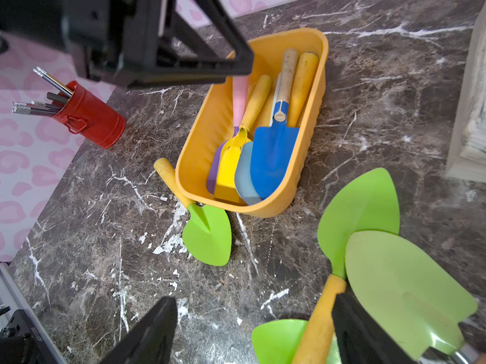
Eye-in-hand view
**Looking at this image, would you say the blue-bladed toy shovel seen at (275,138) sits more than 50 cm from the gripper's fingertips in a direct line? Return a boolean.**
False

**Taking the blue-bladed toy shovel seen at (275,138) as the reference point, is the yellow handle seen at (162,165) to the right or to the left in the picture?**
left

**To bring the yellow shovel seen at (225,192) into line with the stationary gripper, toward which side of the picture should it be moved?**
right

